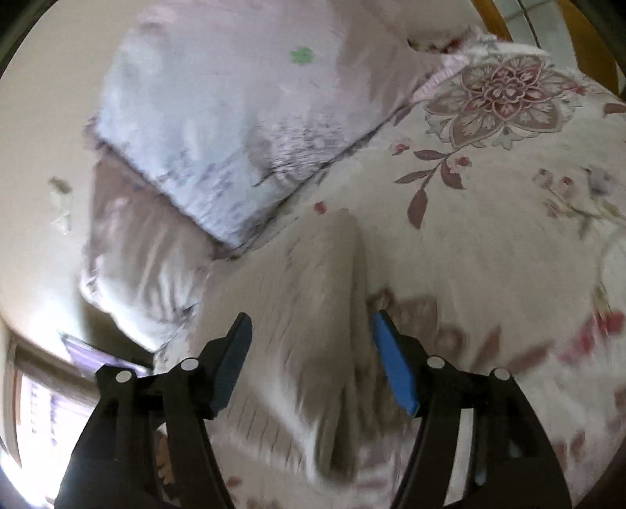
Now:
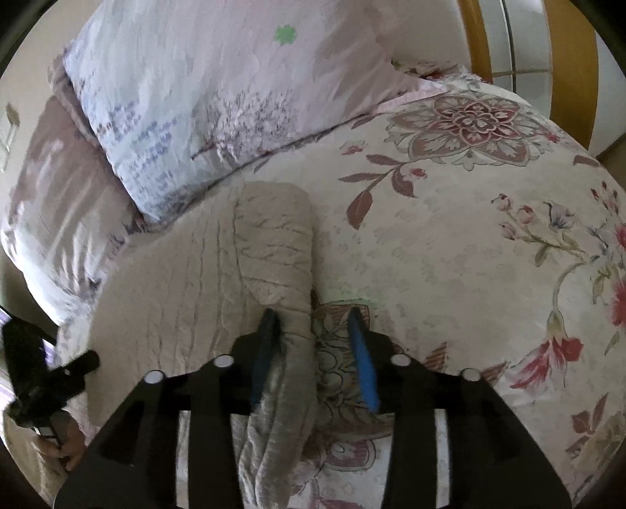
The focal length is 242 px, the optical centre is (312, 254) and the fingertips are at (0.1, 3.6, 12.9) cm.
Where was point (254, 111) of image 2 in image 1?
[301, 132]
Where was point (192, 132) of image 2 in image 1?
[250, 164]
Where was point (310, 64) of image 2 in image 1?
[336, 77]
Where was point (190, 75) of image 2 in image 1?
[230, 116]
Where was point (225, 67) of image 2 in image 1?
[259, 101]
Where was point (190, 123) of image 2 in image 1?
[245, 157]
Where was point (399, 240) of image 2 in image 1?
[455, 234]
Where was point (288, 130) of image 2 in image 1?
[338, 142]
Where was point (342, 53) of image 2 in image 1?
[361, 56]
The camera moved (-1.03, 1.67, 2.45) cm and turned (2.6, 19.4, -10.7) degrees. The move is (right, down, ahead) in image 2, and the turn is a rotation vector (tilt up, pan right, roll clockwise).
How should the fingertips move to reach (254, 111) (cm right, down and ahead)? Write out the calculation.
In image 1: (301, 132)
Lens distortion: too large to triangulate
Depth: about 22.0 cm
Right of the camera: about -6.2 cm
Down from the camera: about -15.3 cm
From the fingertips = (right, down, depth) - fingertips = (-6.2, -15.3, 22.0) - (0.1, 3.6, 12.9) = (-6.3, -18.9, 9.1) cm
Between the fingers? no
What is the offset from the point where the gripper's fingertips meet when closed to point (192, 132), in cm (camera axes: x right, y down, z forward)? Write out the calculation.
In image 1: (250, 164)
Lens distortion: too large to triangulate
Depth: about 22.5 cm
Right of the camera: about -13.7 cm
Down from the camera: about -13.9 cm
From the fingertips = (right, down, depth) - fingertips = (-13.7, -13.9, 22.5) - (0.1, 3.6, 12.9) = (-13.8, -17.5, 9.6) cm
Between the fingers? no
